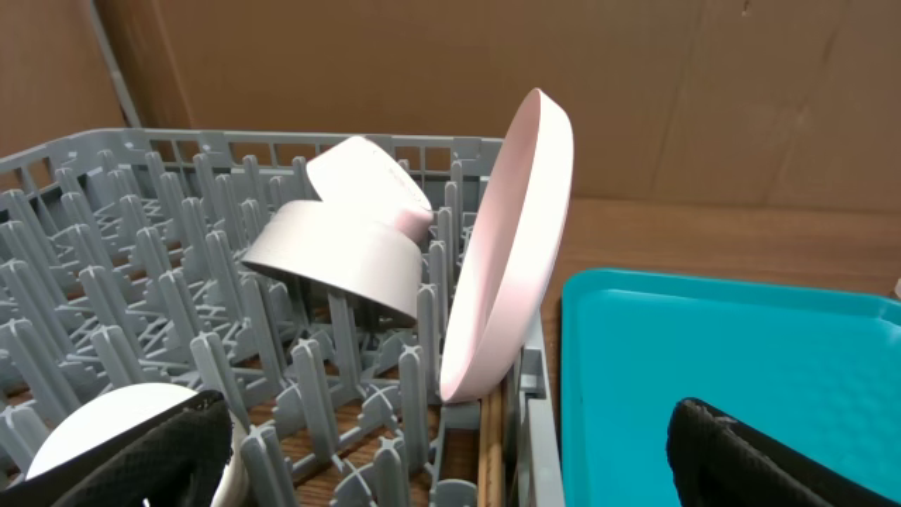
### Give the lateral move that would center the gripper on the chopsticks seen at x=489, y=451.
That's 2.0 cm right.

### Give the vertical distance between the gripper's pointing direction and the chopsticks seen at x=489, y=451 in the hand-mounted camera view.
Approximately 12.3 cm down.

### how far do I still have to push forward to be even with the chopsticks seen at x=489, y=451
9.7 cm.

